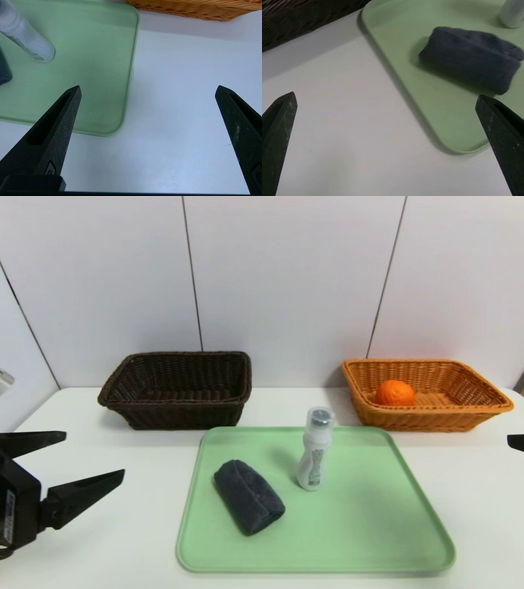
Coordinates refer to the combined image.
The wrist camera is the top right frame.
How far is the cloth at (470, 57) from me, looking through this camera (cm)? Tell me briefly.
Looks like 29.0 centimeters.
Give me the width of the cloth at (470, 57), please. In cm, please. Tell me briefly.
Looks like 6.5 centimeters.
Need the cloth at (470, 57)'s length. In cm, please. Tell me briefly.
About 11.0 centimeters.
